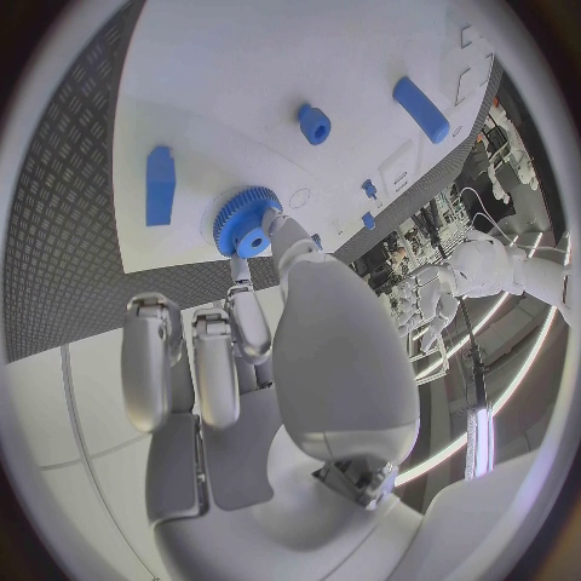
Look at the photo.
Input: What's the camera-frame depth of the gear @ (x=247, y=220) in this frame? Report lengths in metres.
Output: The depth is 0.116 metres.
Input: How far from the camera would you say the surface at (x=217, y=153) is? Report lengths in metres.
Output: Somewhere near 0.075 metres.
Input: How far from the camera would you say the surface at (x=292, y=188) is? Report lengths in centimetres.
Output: Looks like 13.2 centimetres.
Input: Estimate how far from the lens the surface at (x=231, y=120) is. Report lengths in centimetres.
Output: It's about 6.3 centimetres away.
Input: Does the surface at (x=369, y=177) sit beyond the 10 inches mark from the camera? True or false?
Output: false
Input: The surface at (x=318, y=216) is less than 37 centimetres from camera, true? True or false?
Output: true
